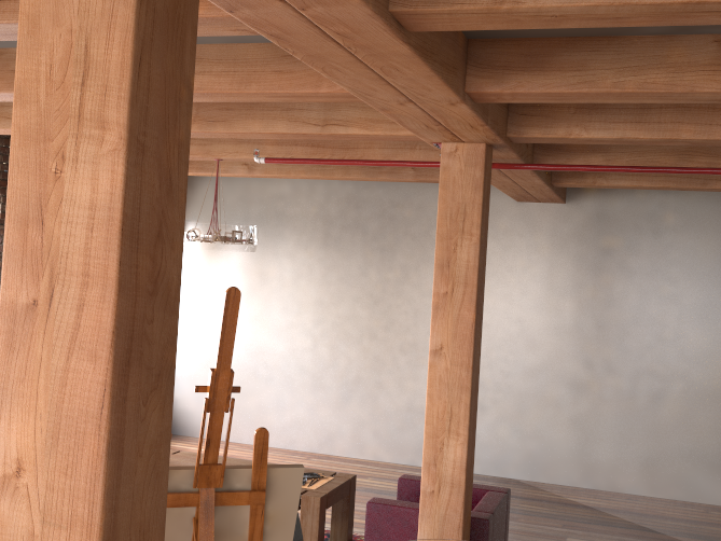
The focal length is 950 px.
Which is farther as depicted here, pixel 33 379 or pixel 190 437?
pixel 190 437

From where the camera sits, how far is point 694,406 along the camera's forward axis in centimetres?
1022

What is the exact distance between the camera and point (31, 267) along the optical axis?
2.02 meters

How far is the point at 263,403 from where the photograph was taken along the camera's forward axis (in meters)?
11.6

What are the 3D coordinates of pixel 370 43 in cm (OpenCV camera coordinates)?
(4, -87, 365)

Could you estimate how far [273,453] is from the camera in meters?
11.2

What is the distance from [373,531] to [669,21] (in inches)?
175

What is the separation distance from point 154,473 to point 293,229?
9425 millimetres

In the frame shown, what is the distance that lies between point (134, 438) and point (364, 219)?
9.28 metres

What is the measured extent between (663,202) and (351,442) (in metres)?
4.43

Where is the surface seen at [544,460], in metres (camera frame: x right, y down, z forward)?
(2.02, 2.09, 10.65)

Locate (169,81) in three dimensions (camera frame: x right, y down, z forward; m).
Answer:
(-0.43, -0.43, 2.12)

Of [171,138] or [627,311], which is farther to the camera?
[627,311]

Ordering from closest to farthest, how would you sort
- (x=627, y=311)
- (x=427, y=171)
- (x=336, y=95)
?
(x=336, y=95), (x=427, y=171), (x=627, y=311)

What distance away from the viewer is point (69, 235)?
2.00 metres

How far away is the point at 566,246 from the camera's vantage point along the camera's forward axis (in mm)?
10617

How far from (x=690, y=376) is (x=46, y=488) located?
924 cm

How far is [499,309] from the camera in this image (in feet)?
35.5

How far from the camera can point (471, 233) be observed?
6.20 meters

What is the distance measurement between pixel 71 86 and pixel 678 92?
3.25 m

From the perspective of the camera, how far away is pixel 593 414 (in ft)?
34.5

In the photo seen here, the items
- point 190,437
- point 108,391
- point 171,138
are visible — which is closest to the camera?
point 108,391

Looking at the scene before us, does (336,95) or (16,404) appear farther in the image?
(336,95)
